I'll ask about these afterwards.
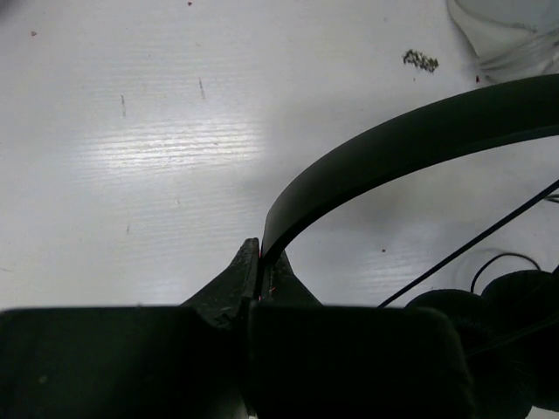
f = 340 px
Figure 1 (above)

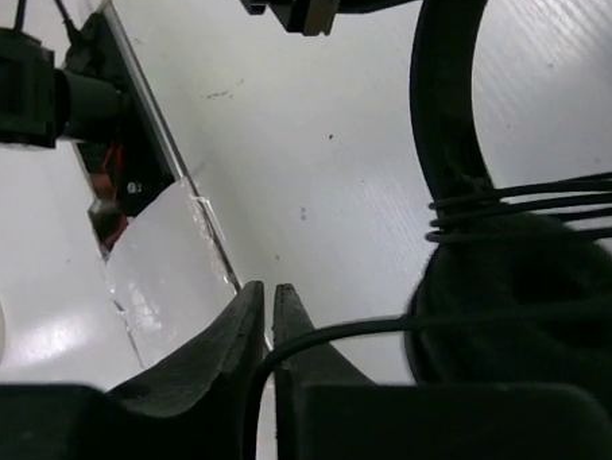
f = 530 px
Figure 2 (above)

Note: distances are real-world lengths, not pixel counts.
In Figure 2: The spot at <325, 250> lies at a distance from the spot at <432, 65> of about two hundred twelve millimetres.
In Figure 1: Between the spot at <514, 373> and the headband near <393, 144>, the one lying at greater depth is the spot at <514, 373>.
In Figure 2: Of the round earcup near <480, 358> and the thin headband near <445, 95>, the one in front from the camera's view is the round earcup.
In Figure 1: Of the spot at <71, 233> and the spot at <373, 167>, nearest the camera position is the spot at <373, 167>.
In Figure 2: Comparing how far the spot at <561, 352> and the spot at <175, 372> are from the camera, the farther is the spot at <561, 352>.
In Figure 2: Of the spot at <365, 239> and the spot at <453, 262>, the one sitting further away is the spot at <365, 239>.
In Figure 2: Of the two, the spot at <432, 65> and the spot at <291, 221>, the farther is the spot at <291, 221>.
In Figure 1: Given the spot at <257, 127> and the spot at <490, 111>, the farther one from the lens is the spot at <257, 127>.
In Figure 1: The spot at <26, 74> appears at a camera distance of two hundred sixty-six millimetres.
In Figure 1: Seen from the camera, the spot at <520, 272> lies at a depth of one hundred eighty-five millimetres.
